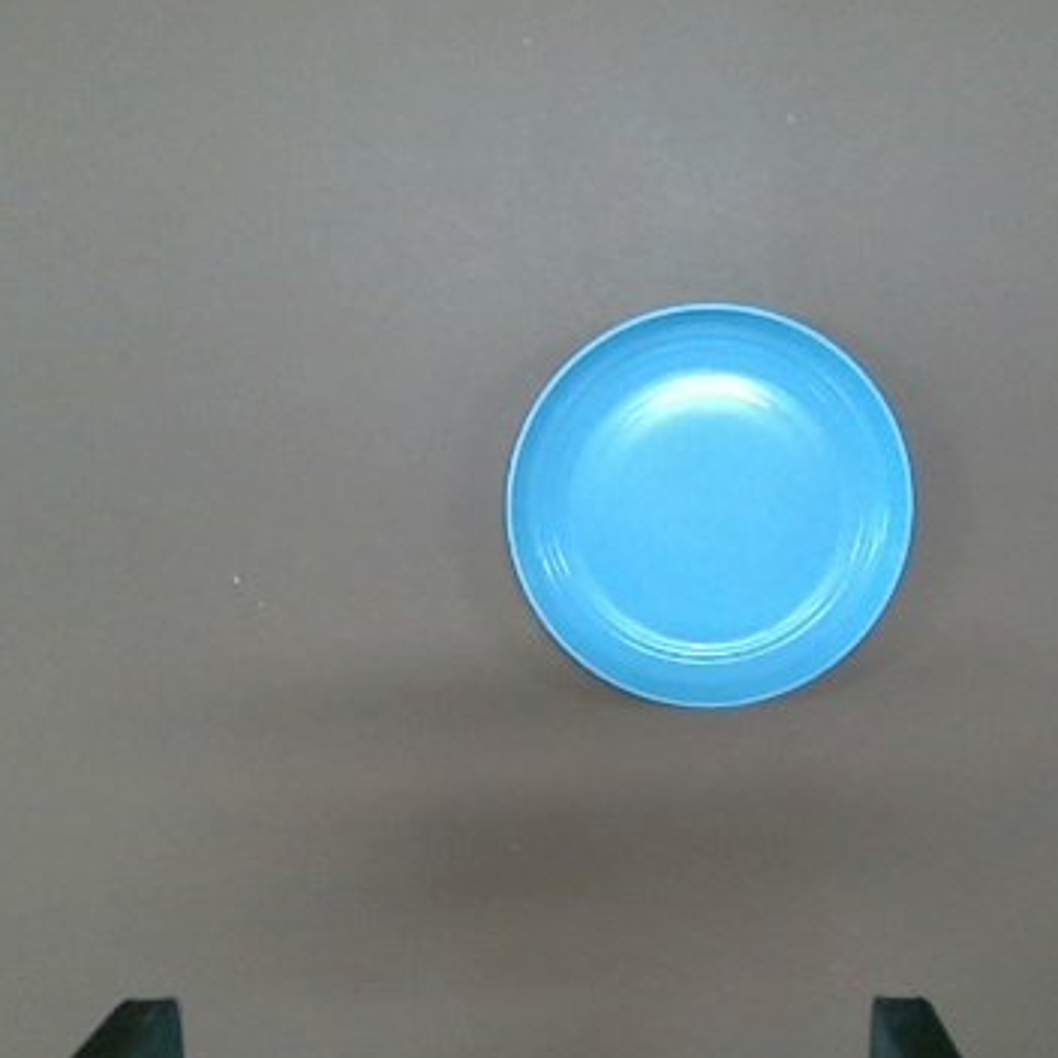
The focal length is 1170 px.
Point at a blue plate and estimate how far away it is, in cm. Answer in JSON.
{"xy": [710, 488], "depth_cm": 58.4}
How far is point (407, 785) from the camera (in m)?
0.615
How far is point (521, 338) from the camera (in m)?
0.580
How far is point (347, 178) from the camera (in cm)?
56.9
